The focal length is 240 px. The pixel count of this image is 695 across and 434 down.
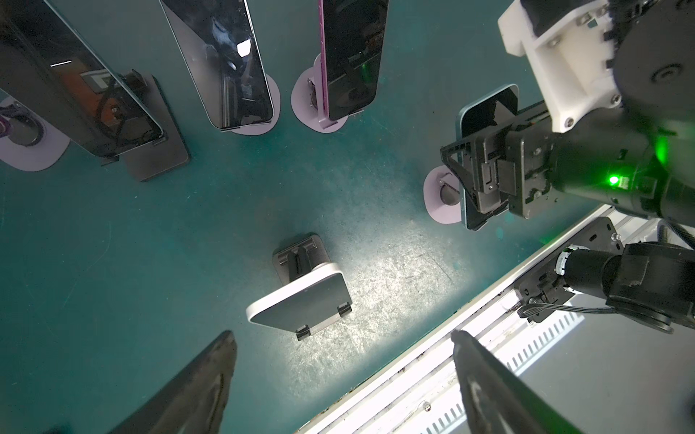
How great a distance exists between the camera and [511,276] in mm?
379

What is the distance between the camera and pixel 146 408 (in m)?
0.061

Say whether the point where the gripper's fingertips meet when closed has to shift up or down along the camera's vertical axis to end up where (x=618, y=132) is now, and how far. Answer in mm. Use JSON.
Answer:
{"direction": "up", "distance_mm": 91}

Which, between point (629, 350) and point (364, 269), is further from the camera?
point (629, 350)

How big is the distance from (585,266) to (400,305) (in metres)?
0.266

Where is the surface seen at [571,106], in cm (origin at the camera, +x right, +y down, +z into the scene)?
(14.7, -6.1, 15.7)

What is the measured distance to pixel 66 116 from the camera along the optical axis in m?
0.217

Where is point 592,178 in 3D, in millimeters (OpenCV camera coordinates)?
(151, -17, 147)

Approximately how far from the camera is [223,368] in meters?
0.086

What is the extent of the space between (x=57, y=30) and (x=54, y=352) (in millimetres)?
335

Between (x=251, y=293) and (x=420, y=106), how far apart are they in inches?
13.59

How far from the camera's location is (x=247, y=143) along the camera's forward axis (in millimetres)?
327

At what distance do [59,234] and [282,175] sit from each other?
27.2 centimetres

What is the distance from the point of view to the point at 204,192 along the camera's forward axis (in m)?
0.319

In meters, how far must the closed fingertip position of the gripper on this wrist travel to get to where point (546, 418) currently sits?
0.061

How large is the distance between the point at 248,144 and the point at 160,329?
0.812 feet

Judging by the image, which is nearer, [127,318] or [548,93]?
[548,93]

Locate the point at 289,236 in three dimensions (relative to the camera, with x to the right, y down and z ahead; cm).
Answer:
(-7.3, 3.6, 33.4)

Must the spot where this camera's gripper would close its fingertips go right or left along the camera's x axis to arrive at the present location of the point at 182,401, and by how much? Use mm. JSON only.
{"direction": "left", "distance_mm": 41}

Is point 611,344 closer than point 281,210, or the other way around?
point 281,210

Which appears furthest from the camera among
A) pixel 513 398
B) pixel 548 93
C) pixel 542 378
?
pixel 542 378

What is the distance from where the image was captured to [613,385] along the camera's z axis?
15.86 inches

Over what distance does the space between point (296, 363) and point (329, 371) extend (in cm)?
4.7

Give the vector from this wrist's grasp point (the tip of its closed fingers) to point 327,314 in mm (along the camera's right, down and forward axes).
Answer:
(-17, 61, 181)

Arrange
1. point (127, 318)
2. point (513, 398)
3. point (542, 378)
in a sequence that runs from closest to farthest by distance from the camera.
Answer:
1. point (513, 398)
2. point (127, 318)
3. point (542, 378)

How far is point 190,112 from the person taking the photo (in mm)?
317

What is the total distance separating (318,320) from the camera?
28.2cm
